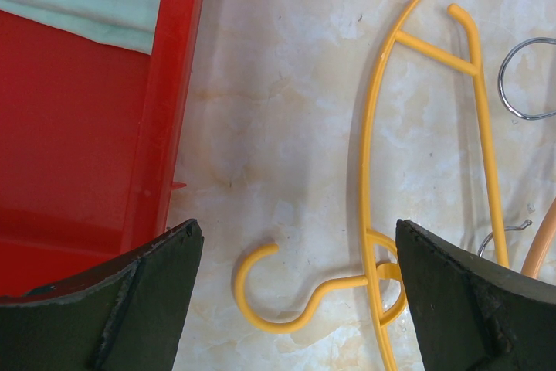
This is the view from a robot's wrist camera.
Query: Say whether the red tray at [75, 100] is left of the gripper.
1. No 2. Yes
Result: 2. Yes
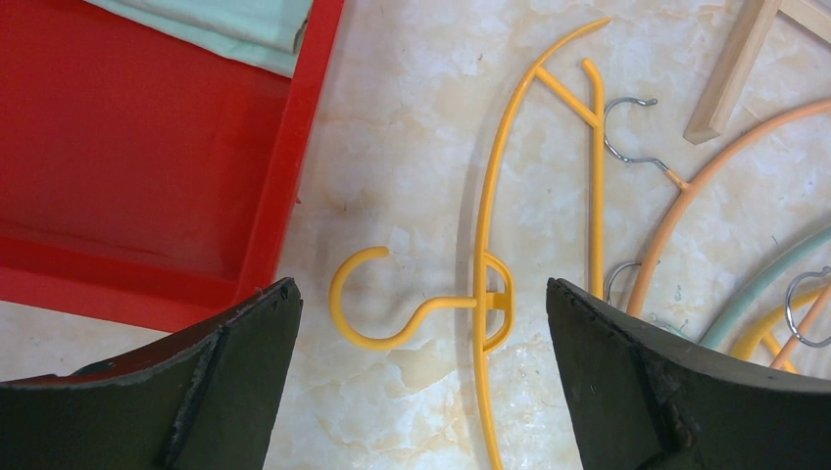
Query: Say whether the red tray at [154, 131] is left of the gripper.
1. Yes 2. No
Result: 1. Yes
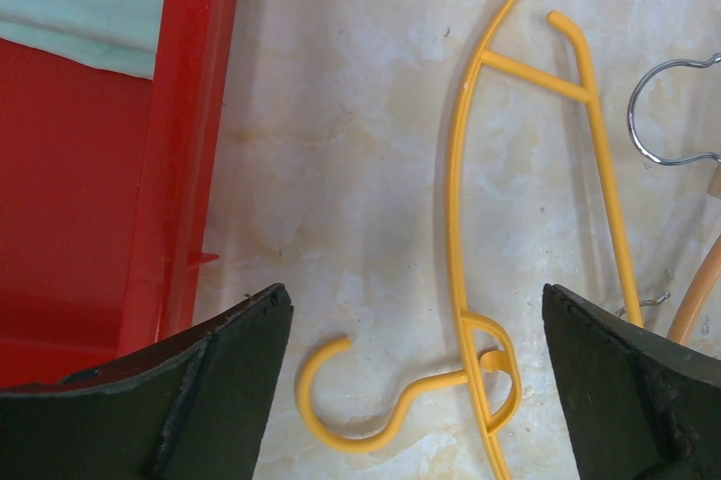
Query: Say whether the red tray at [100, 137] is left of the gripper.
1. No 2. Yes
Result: 2. Yes
